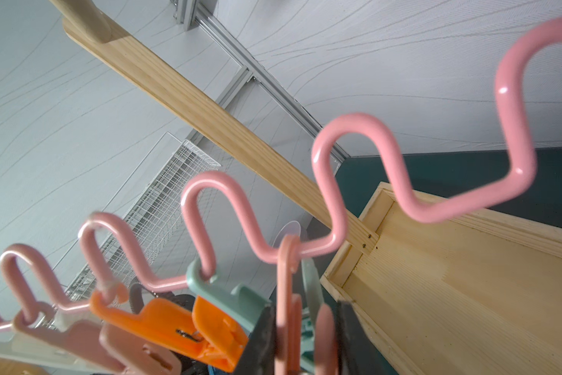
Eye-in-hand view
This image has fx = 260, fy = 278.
Give the horizontal offset in the image from the fingertips to the pink clip at (286,329).
Left: 0.6 cm.
